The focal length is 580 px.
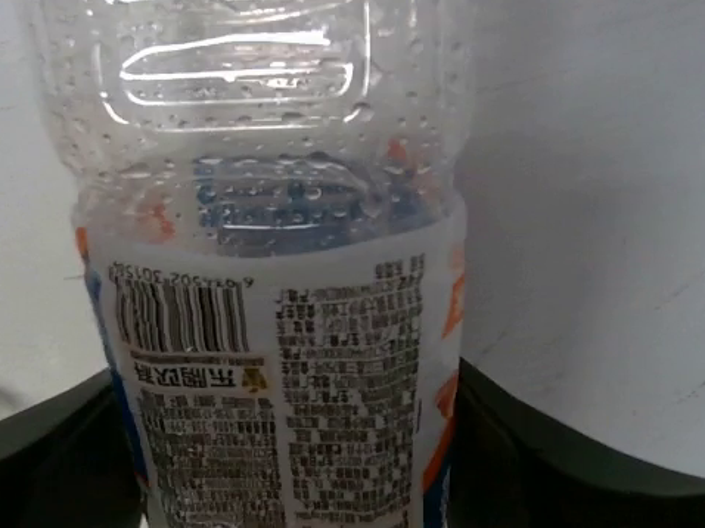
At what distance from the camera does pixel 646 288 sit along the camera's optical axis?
0.14 metres

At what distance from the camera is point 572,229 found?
0.14 m

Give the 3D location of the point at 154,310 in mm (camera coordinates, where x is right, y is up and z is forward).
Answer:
(-28, -6, 79)

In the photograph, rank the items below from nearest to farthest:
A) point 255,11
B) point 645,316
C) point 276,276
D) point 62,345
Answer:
point 276,276 → point 255,11 → point 645,316 → point 62,345

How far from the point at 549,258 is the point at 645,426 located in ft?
0.19

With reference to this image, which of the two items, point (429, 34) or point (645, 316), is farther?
point (645, 316)

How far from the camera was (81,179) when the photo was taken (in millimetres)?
142

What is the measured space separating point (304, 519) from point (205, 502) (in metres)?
0.02

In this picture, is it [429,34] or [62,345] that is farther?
[62,345]

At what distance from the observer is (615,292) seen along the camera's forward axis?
141 mm

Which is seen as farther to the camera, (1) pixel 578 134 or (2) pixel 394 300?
(1) pixel 578 134

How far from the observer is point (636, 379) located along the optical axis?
5.91 inches

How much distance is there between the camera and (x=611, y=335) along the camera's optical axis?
0.15 metres

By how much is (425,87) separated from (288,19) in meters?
0.03

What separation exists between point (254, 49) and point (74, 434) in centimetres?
7.9

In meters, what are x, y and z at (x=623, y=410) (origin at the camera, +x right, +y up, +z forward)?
(0.072, -0.039, 0.154)

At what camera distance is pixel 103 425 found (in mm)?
89

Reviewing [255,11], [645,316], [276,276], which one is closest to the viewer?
[276,276]

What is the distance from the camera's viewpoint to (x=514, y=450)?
84 mm

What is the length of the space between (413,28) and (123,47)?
6.0cm

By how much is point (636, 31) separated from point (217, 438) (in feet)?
0.36

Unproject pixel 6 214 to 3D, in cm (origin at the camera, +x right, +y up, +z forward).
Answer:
(-9.2, 1.3, 15.0)

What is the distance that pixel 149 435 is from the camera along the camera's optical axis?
3.51 inches
